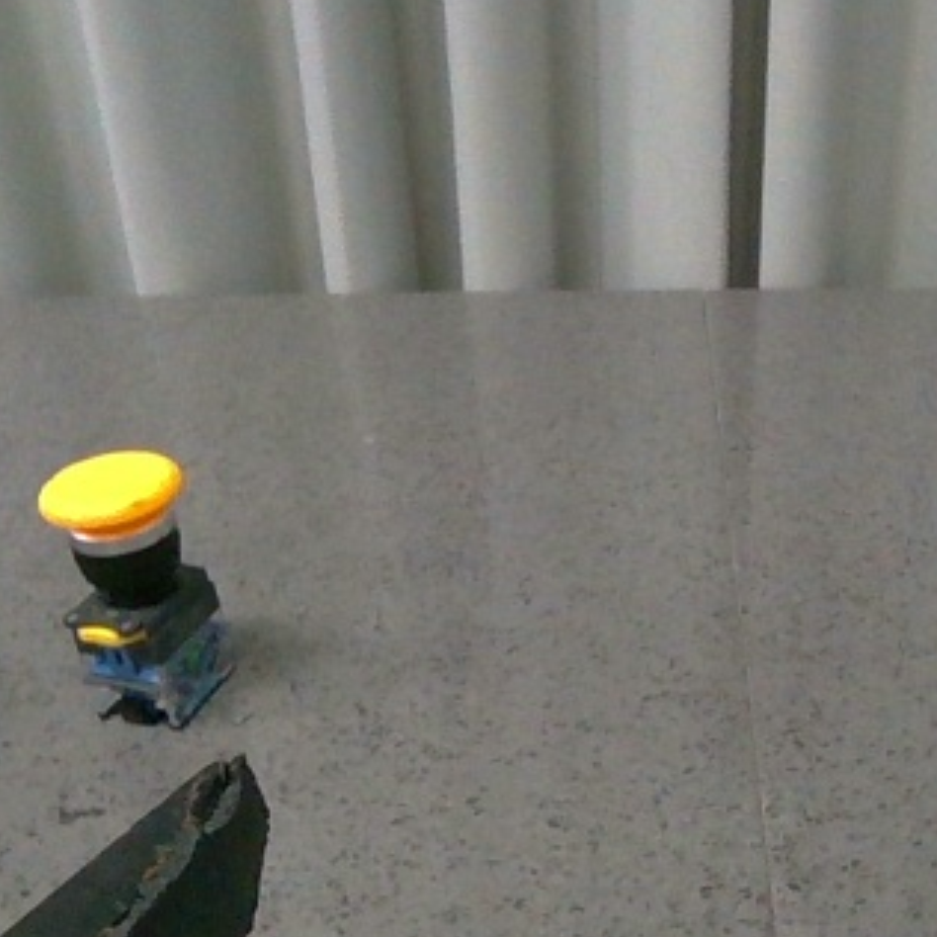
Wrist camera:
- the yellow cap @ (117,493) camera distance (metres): 0.327
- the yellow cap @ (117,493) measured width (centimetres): 3.8
